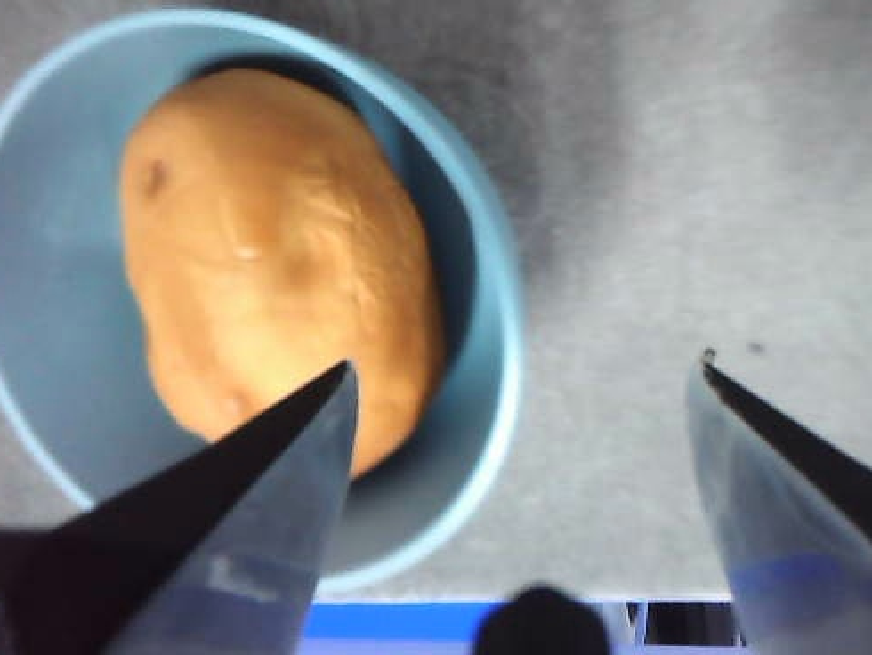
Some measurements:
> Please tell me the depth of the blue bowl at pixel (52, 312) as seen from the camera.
184mm
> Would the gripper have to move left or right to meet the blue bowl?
Left
